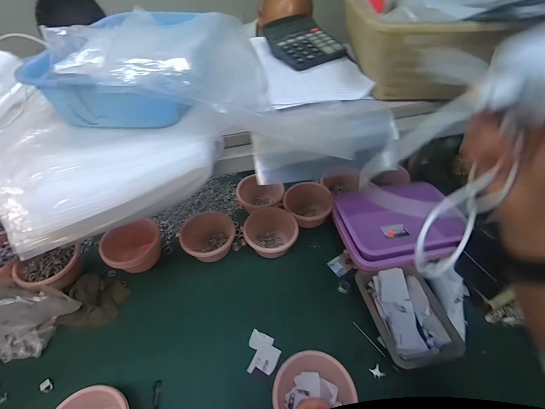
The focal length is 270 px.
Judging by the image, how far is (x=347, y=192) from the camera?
2.965 feet

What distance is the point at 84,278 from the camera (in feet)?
2.25

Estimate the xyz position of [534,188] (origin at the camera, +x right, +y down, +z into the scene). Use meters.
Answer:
(0.180, -0.011, 0.189)

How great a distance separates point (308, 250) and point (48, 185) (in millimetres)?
622

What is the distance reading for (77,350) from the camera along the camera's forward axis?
0.61 metres

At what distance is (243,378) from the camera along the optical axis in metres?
0.59

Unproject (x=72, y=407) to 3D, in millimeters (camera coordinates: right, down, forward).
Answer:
(-348, 352, 475)

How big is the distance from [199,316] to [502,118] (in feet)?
2.55

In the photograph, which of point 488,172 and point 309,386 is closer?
point 488,172

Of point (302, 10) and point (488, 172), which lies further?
point (302, 10)

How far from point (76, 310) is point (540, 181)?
81.4 centimetres

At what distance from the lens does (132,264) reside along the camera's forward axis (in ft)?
2.39

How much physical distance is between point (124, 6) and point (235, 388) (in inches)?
72.21

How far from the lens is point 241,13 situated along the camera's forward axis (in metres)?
1.59

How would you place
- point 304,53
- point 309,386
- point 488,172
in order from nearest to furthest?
point 488,172
point 304,53
point 309,386

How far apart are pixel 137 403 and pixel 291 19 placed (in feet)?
2.91

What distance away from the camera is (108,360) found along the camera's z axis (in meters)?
0.63

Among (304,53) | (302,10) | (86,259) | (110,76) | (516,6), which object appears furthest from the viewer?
(302,10)

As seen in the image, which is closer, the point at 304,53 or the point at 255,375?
the point at 304,53

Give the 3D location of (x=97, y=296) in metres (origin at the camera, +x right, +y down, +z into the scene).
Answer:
(-0.435, 0.229, 0.680)

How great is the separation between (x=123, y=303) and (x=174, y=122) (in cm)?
55.5

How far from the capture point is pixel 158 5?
4.953ft

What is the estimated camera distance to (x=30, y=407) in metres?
0.55
